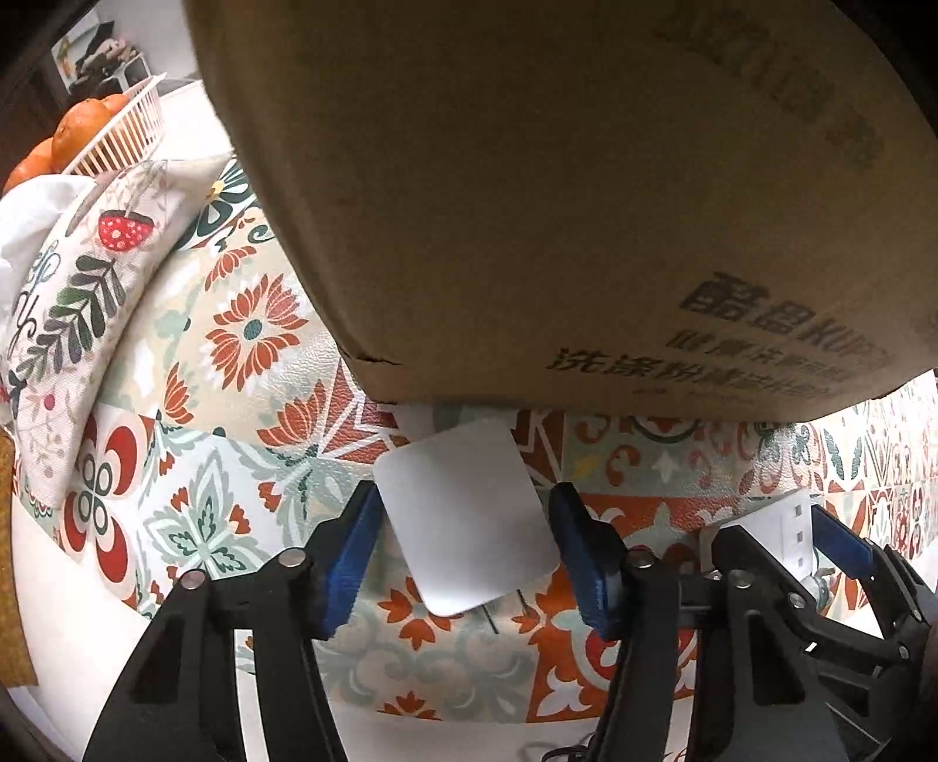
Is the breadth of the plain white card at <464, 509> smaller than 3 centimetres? no
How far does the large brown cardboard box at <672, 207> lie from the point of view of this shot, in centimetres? 3.3 centimetres
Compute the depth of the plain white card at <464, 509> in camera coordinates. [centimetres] 10.3 centimetres
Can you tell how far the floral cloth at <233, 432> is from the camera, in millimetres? 126 millimetres
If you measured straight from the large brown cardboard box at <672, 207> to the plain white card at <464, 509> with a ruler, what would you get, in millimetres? 92 millimetres
